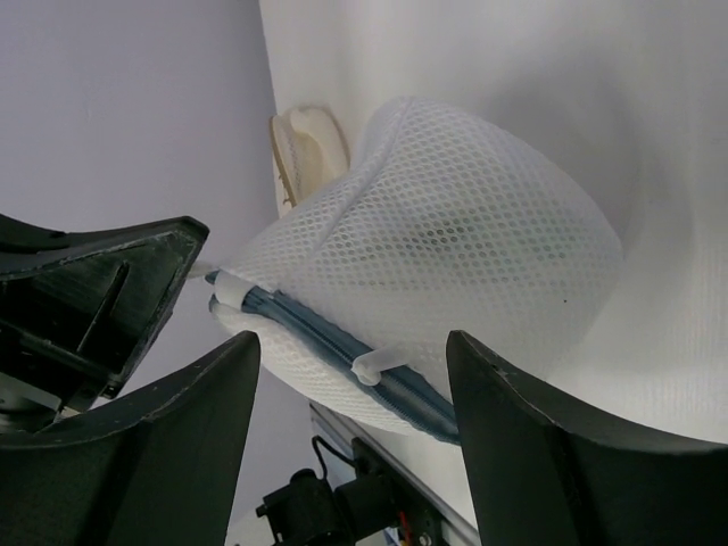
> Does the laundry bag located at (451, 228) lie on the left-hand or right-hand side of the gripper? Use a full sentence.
To bring the tool in line with the laundry bag located at (451, 228), nudge it right.
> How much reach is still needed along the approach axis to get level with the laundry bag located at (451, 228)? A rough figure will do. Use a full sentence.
Along the tool axis, the laundry bag located at (451, 228) sits beyond the tool tip by 5 centimetres.
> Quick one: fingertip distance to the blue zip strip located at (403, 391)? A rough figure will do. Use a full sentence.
The gap between the jaw tips and the blue zip strip located at (403, 391) is about 3 centimetres.
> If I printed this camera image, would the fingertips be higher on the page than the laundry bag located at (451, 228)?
No.
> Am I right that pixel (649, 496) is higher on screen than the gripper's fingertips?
No.
